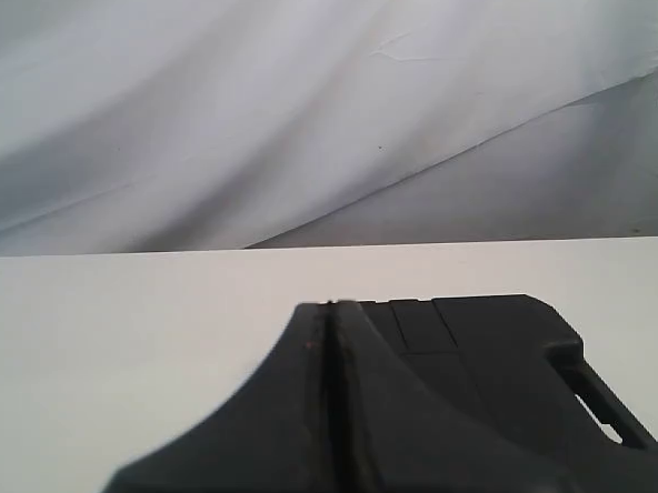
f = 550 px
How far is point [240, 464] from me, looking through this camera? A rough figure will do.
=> 6 cm from the camera.
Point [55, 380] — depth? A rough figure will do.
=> 47 cm from the camera.
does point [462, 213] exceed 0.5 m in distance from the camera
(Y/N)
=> Y.
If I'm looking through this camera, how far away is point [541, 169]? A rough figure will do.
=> Around 101 cm.
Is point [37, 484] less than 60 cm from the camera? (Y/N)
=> Y.
